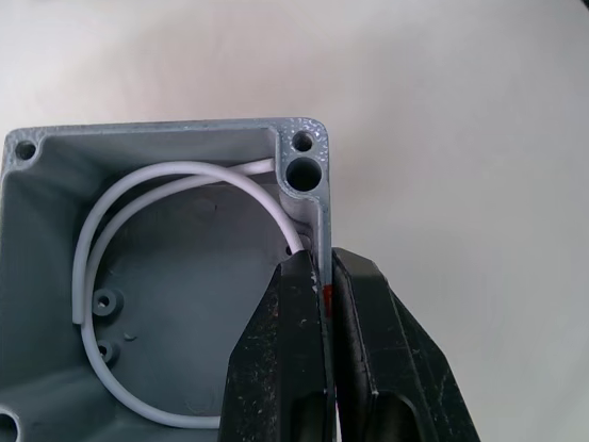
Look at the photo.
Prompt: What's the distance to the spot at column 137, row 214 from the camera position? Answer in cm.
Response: Estimated at 12.0 centimeters.

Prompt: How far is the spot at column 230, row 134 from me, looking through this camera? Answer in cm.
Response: It's roughly 9.5 centimeters from the lens.

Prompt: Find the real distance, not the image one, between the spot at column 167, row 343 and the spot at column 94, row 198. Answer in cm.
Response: Around 4.6 centimeters.

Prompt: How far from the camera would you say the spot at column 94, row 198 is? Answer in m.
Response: Looks like 0.116 meters.

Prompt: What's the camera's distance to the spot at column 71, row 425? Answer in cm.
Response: Depth: 9.6 centimeters.

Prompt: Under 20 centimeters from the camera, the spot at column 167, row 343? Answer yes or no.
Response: Yes

